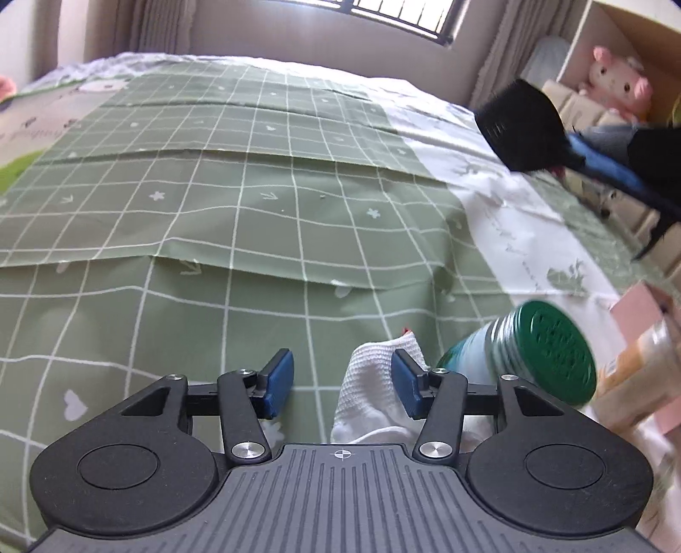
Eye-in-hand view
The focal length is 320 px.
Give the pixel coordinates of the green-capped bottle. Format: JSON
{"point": [541, 353]}
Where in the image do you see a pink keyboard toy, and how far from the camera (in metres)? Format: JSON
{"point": null, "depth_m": null}
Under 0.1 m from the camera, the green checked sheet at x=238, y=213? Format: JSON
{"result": false}
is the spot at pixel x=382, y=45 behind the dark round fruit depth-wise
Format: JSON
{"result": null}
